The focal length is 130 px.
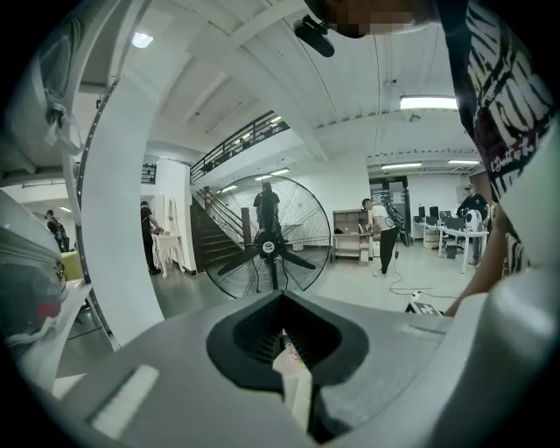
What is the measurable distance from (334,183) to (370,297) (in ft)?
8.783

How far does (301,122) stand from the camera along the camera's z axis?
166.5cm

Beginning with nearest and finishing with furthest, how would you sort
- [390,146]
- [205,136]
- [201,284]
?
[201,284]
[390,146]
[205,136]

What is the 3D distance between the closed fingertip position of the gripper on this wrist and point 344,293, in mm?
2126

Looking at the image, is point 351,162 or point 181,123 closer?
point 351,162

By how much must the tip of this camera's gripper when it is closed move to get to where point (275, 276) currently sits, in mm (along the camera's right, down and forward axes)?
(-48, 283, 727)

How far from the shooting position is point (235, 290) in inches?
28.19

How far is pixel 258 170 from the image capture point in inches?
142.16

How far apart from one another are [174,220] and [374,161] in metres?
5.220

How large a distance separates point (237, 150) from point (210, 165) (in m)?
1.440

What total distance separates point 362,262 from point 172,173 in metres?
4.663

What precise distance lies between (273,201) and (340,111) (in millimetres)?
2152

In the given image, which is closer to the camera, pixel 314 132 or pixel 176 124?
pixel 314 132

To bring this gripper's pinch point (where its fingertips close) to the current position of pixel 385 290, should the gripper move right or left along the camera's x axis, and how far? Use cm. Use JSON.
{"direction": "right", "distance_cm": 159.2}

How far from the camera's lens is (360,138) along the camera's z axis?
2.316 metres

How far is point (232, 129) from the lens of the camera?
4.591m

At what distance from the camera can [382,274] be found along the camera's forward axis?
202.6 cm

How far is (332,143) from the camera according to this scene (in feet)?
8.369

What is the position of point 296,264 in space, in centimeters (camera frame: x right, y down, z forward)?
(9.1, 24.2, 78.2)

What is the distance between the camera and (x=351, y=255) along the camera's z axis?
9.727 feet

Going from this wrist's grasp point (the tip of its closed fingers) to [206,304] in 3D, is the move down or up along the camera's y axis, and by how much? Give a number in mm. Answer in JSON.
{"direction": "down", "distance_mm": 925}

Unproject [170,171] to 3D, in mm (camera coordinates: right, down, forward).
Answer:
(-2533, -1236, 2370)

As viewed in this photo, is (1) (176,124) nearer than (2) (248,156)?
No

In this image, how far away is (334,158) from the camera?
3103 millimetres

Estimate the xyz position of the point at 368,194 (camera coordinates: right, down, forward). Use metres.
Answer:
(2.114, -0.737, 2.817)

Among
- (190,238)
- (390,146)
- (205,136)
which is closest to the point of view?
(190,238)

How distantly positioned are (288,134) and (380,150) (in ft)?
8.066
